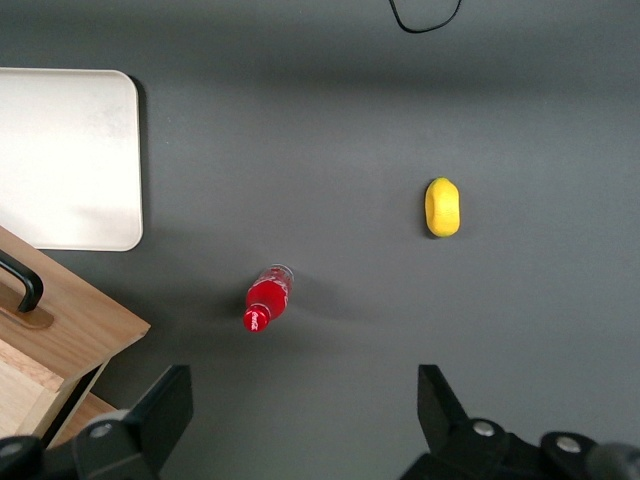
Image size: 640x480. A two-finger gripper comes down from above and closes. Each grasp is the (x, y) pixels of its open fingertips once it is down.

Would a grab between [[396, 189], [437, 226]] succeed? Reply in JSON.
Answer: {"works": false, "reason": "finger_hits_object"}

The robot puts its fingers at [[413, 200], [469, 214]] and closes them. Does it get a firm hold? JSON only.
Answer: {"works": true}

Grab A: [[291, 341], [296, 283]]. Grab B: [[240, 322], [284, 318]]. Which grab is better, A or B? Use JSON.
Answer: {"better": "B", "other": "misses"}

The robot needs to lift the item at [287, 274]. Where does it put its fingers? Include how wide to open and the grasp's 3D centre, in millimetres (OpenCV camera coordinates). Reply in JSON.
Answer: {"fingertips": [[234, 301], [289, 308]], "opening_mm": 64, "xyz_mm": [-74, 76, 453]}

